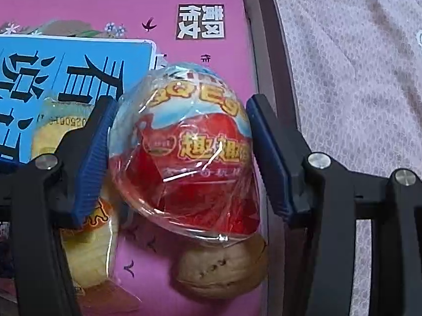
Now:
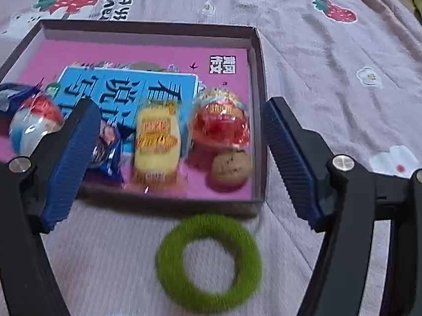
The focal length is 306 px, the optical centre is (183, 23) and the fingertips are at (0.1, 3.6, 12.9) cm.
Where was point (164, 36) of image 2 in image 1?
out of view
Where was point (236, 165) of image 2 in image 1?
[233, 275]
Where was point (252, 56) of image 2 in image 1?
[254, 5]
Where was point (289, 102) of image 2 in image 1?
[320, 89]
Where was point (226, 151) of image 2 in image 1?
[211, 246]
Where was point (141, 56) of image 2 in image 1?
[65, 11]
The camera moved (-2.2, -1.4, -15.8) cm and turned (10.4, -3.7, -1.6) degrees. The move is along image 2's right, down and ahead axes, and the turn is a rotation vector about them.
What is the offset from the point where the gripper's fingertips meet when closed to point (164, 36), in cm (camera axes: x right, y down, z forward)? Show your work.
Same point in image 1: out of view, so can't triangulate
Depth by eye ≈ 39.2 cm
Right of the camera = (x - centre x) · depth / focal length = (164 - 183) · 39.2 / 306 = -2.4 cm
Down from the camera = (y - centre y) · depth / focal length = (36 - 23) · 39.2 / 306 = 1.7 cm
Offset = (right, down, depth) - fingertips = (-2.4, 1.7, 39.2) - (0.1, 3.6, 12.9) = (-2.5, -1.9, 26.3) cm
Would the fingertips close on that exact spot? no
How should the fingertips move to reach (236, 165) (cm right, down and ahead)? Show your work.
Same point in image 1: (233, 275)
Lens distortion: too large to triangulate
Depth by eye ≈ 21.8 cm
Right of the camera ≈ 4.1 cm
Down from the camera ≈ 11.1 cm
Offset = (right, down, depth) - fingertips = (4.1, 11.1, 21.8) - (0.1, 3.6, 12.9) = (4.0, 7.5, 8.9) cm
Would the fingertips close on that exact spot? no
